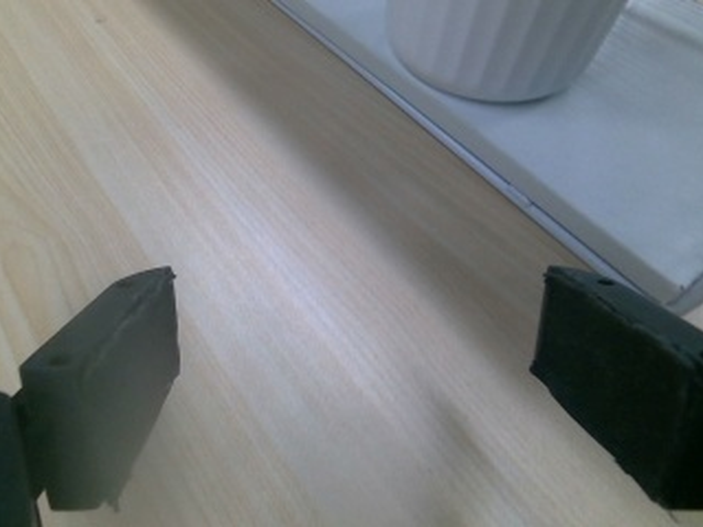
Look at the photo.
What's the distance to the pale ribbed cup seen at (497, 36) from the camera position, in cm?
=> 15.5 centimeters.
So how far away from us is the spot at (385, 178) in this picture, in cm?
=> 17.9 centimeters.
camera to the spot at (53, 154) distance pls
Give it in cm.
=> 17.3 centimeters.
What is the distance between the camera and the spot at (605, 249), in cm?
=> 15.6 centimeters.
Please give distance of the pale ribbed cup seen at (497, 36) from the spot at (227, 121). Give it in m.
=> 0.103 meters.
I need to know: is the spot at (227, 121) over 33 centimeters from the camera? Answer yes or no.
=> No.
